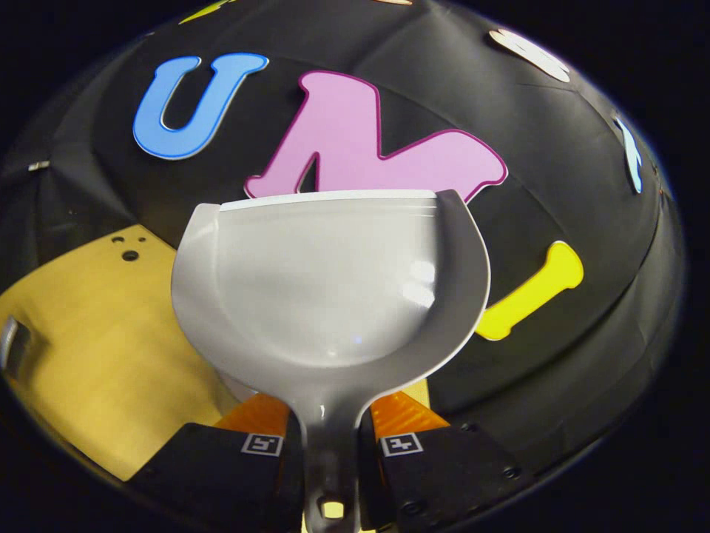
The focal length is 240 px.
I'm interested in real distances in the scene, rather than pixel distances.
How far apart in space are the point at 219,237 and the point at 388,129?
0.257 m

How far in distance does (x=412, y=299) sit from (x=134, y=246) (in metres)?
0.749

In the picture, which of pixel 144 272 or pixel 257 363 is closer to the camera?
pixel 257 363

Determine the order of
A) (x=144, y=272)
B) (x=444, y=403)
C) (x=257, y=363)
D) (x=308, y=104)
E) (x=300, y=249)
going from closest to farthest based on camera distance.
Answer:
(x=257, y=363), (x=300, y=249), (x=308, y=104), (x=144, y=272), (x=444, y=403)

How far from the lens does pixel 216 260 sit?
6.57 inches

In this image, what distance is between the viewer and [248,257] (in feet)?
0.556

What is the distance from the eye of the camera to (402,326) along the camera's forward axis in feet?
0.518

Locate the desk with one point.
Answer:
(97, 348)

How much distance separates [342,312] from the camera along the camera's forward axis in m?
0.162

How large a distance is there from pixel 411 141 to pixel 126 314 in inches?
24.61

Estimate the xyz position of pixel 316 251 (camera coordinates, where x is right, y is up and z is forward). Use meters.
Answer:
(-0.028, 0.013, 0.173)

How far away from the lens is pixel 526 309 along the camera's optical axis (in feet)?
1.446

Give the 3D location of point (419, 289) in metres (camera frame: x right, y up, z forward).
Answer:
(0.048, -0.018, 0.169)

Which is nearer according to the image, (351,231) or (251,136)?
(351,231)

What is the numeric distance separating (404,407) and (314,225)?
0.150 m

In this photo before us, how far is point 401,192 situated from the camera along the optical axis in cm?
18.3

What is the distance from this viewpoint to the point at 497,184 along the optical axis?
0.907ft

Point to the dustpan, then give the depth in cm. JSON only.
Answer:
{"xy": [330, 289], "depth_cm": 16.7}

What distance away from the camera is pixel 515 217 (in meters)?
0.294
